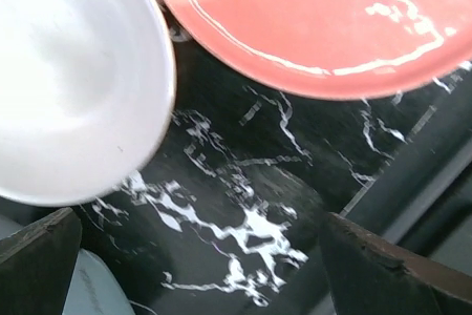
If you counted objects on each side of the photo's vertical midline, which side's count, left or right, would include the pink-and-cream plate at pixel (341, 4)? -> right
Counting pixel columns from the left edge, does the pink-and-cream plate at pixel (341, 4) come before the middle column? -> no
